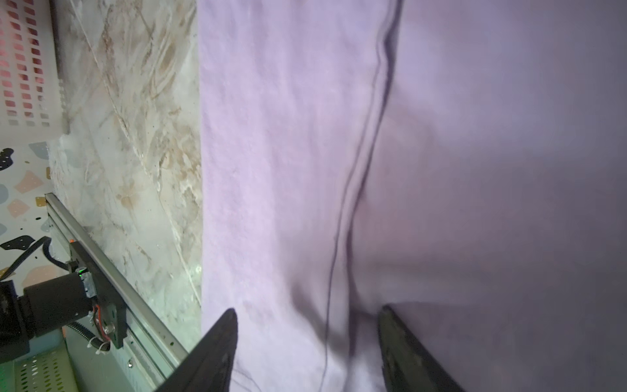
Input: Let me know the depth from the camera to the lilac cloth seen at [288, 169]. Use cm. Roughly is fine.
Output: 11
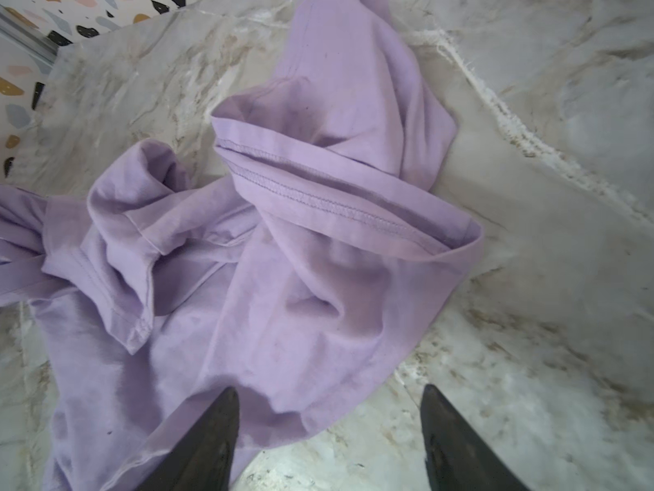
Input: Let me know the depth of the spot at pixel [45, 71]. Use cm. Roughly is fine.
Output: 55
